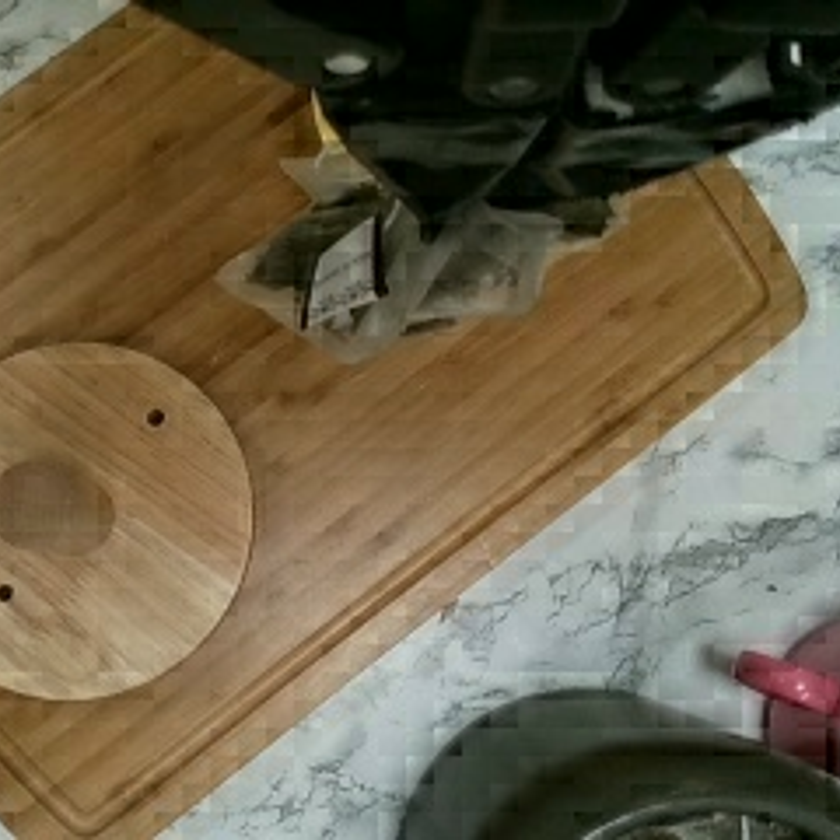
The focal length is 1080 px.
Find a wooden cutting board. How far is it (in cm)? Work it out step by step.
Pixel: (47, 236)
Edge pixels: (34, 78), (445, 600)
Span in pixels = sqrt((445 - 34)^2 + (600 - 78)^2) = 664 px
Actual span: about 29.5 cm
Distance from the camera = focal length * actual span / span in pixels = 1080 * 29.5 / 664 = 48.0 cm
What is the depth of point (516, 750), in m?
0.388
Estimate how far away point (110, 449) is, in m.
0.436
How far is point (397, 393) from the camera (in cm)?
46.2
